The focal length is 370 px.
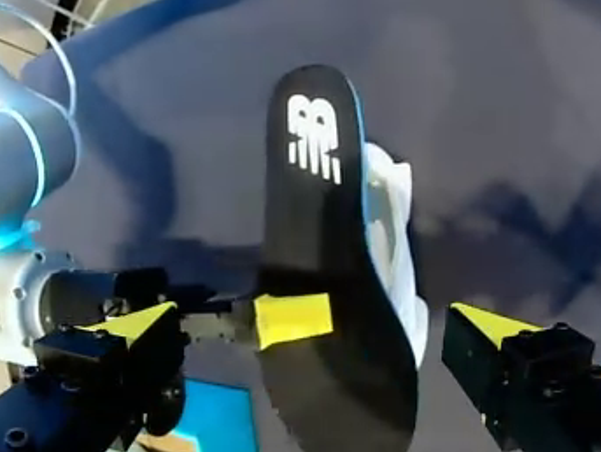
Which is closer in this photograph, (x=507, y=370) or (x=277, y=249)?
(x=507, y=370)

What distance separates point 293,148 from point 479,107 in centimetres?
29.6

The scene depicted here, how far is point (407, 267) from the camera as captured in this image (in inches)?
13.83

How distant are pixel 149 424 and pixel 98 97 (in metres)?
0.595

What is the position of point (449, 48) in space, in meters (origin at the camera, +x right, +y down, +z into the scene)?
(0.187, -0.218, 0.399)

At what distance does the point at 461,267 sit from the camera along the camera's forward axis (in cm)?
40.5

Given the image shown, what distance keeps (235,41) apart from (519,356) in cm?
53.8

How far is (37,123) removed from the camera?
11.00 inches

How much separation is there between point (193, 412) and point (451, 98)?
507 mm

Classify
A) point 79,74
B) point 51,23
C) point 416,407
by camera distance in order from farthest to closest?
point 51,23 > point 79,74 > point 416,407

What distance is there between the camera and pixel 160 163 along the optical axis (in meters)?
0.534

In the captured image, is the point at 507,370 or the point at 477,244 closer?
the point at 507,370

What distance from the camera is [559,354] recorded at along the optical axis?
0.063 meters

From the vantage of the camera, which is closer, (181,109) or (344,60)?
(344,60)

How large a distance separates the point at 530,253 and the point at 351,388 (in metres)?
0.308

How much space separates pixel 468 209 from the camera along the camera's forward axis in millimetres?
401

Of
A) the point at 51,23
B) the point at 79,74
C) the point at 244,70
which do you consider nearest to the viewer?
the point at 244,70

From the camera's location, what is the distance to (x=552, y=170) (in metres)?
0.366

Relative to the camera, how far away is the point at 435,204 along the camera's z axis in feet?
1.356

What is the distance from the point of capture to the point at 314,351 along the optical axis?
7.79 inches

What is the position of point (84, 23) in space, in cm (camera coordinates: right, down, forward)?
(-129.7, -112.7, 167.0)

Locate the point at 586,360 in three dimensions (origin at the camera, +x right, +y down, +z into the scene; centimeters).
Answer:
(6.1, 3.3, 6.0)

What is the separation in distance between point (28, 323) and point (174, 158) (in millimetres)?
368
